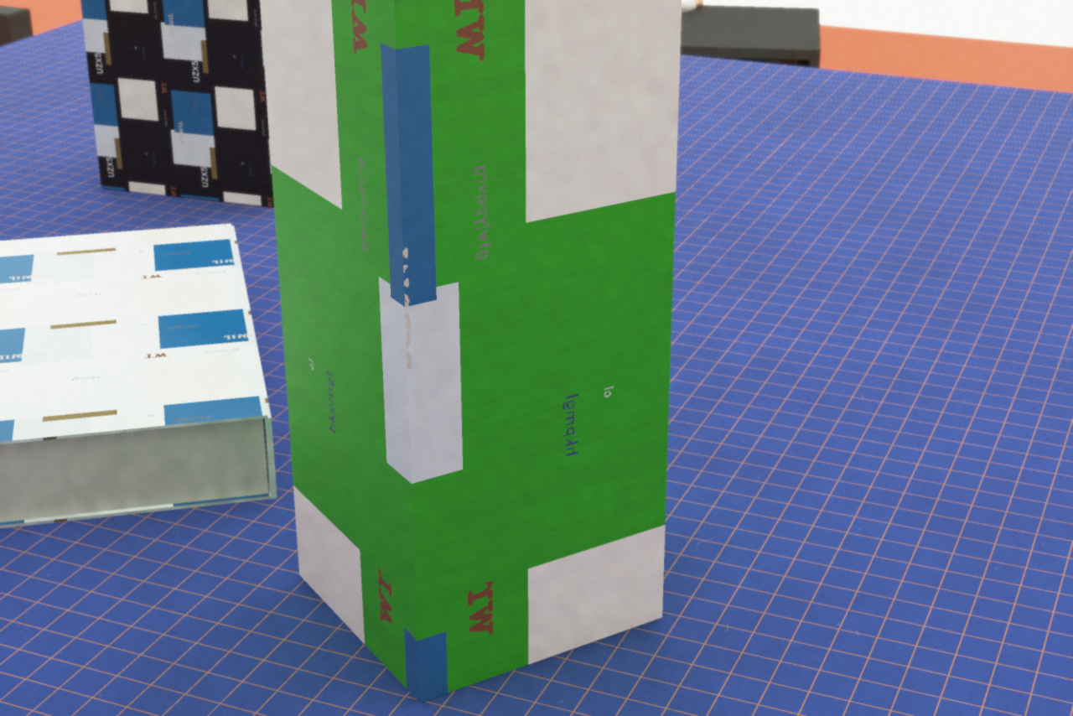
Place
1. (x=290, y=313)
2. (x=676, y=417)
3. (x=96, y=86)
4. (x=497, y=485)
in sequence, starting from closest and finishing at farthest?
(x=497, y=485), (x=290, y=313), (x=676, y=417), (x=96, y=86)

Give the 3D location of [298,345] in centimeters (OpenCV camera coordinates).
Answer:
(-6.4, -0.3, 45.5)

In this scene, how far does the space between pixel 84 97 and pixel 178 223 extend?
0.774 ft

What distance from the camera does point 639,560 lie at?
1.510 ft

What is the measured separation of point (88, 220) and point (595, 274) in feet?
1.394

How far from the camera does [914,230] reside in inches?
30.07

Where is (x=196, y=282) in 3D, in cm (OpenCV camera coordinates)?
(-12.5, -2.8, 62.8)

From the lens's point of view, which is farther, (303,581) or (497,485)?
(303,581)

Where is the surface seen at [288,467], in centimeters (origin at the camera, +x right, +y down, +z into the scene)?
(-8.1, 3.6, 55.7)

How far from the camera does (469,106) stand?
15.05 inches

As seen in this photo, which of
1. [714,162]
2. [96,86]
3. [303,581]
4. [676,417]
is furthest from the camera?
[714,162]

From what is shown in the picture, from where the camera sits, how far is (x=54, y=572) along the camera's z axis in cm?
49.7

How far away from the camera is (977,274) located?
2.343 ft

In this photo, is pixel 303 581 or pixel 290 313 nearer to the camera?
pixel 290 313

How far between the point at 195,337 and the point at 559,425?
7.75 inches

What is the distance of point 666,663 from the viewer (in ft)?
1.488

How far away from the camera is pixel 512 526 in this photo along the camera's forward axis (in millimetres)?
432

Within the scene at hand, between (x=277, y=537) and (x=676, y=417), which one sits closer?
(x=277, y=537)

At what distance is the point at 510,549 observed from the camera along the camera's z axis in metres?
0.434

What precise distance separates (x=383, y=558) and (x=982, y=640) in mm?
165

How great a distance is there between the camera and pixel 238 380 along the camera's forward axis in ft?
1.802

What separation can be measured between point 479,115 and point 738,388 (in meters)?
0.251

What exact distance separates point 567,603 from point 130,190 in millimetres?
441
